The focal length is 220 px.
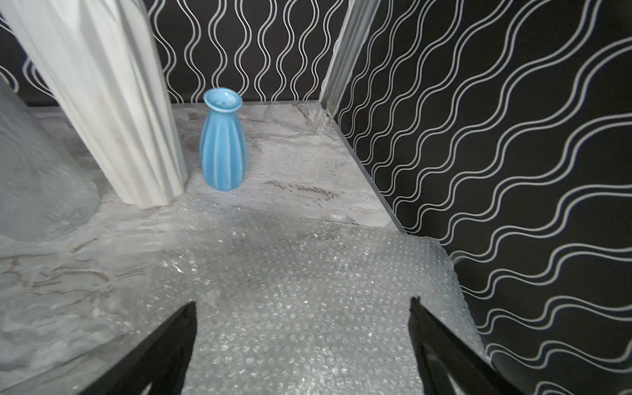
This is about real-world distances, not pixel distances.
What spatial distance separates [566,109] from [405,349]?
29.5cm

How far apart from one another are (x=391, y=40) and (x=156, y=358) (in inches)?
19.32

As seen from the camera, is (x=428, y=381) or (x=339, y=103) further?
(x=339, y=103)

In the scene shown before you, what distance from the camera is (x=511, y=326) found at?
11.48 inches

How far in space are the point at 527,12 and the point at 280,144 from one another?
34.8 centimetres

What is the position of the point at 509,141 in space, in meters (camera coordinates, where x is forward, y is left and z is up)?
(0.264, -0.242, 0.059)

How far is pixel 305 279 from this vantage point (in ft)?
0.926

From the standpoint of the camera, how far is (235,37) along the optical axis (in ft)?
1.241

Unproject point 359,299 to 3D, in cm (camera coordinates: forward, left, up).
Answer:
(28.8, -6.8, -12.8)

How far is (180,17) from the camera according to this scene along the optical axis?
33.1 cm

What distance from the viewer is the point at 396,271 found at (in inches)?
12.89

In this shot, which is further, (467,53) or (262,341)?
(467,53)

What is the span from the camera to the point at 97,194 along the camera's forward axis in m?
0.271

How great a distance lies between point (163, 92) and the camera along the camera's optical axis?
20.4 centimetres

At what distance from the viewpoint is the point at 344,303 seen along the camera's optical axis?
280 millimetres

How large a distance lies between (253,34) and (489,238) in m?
0.471

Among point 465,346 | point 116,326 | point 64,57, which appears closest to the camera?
point 465,346

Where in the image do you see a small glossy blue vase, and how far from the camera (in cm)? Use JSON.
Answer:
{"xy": [222, 150], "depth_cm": 25.9}
